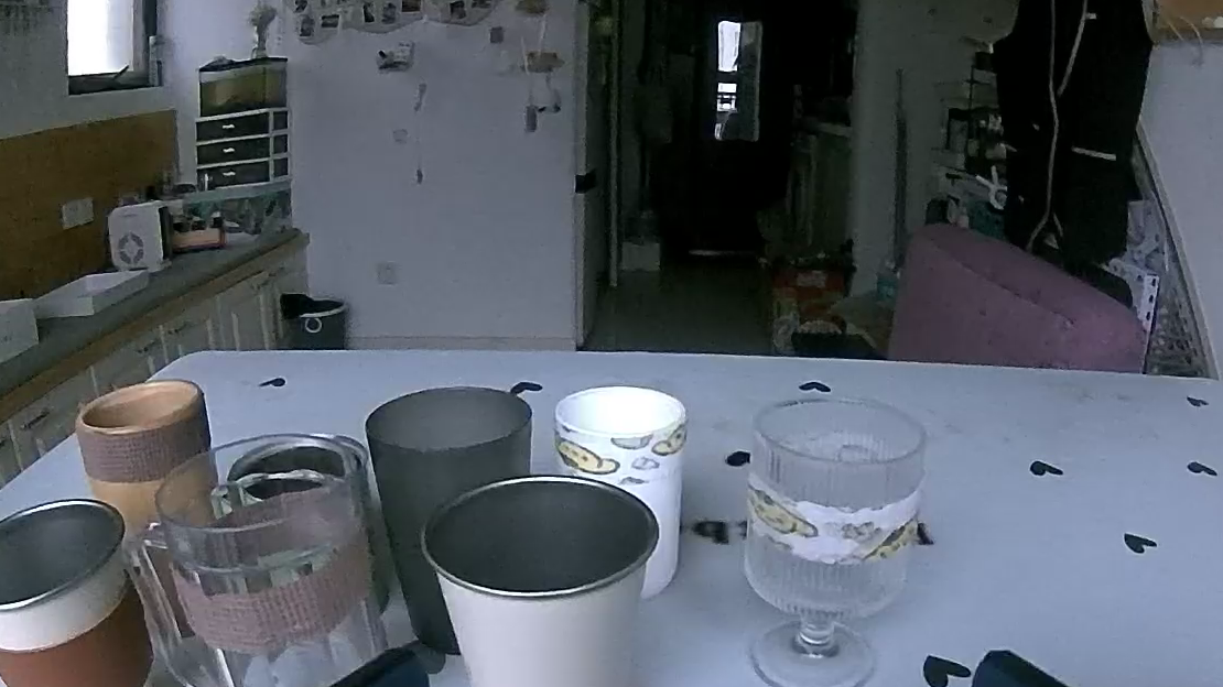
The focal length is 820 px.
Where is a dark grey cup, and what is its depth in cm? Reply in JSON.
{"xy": [442, 476], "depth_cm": 31.3}
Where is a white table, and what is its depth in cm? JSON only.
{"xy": [1088, 542], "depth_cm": 47.3}
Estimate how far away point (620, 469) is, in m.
0.360
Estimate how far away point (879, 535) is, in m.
0.303
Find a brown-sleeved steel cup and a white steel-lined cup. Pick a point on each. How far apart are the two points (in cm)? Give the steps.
Brown-sleeved steel cup: at (52, 619), depth ≈ 21.6 cm
White steel-lined cup: at (541, 632), depth ≈ 25.2 cm
Gap across the image ≈ 17.5 cm
Depth gap = 25.2 - 21.6 = 3.6 cm
Total distance = sqrt(gap across the image^2 + depth gap^2) = sqrt(17.5^2 + 3.6^2) = 17.9 cm
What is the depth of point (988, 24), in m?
2.206
